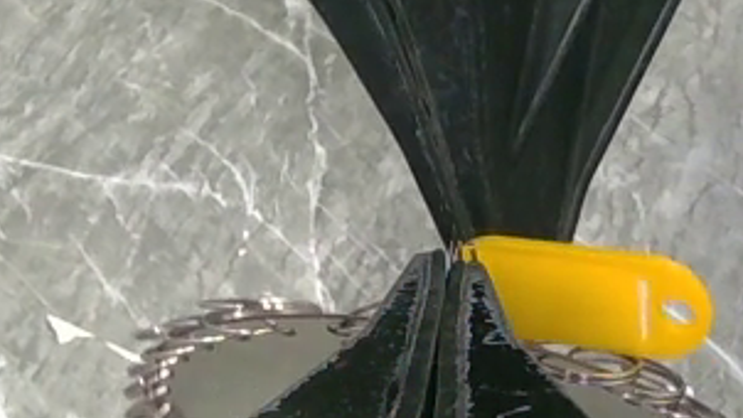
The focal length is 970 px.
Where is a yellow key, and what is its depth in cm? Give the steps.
Location: (574, 296)
Edge pixels: (580, 345), (592, 250)
Span in pixels = √((592 − 580)² + (345 − 250)²) = 96 px
Real span ≈ 1.7 cm
Distance from the camera = focal length × real span ÷ span in pixels = 970 × 1.7 ÷ 96 = 17.2 cm
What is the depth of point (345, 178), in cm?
50.5
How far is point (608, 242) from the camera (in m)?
0.470
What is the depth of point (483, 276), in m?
0.137
